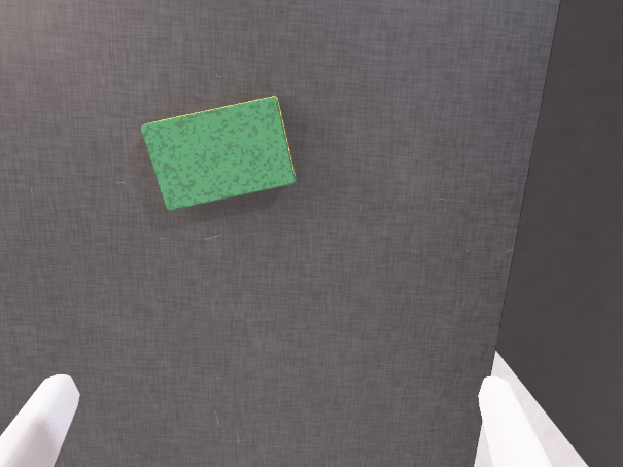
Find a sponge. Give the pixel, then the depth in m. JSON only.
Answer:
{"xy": [219, 152], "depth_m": 0.349}

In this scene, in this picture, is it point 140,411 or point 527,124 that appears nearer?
point 527,124

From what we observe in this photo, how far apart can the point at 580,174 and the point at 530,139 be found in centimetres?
46.6

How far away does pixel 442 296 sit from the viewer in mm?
422

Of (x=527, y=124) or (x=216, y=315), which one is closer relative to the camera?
(x=527, y=124)

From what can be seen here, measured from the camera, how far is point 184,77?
1.196 ft

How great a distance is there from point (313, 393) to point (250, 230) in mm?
159

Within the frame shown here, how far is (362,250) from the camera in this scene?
0.407 m

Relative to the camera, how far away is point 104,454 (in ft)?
1.471

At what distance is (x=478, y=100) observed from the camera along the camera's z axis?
378mm

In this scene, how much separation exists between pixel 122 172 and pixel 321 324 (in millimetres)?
198

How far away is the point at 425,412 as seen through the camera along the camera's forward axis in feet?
1.488

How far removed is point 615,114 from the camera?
2.304ft

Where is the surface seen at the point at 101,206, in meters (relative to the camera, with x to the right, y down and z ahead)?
(-0.158, -0.020, 0.387)

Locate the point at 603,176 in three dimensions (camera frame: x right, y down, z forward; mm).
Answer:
(428, -83, 720)

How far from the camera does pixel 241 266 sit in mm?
406

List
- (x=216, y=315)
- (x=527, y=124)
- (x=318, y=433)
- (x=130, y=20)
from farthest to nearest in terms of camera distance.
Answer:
(x=318, y=433) > (x=216, y=315) > (x=527, y=124) > (x=130, y=20)

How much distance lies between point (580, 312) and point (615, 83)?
1.117 feet
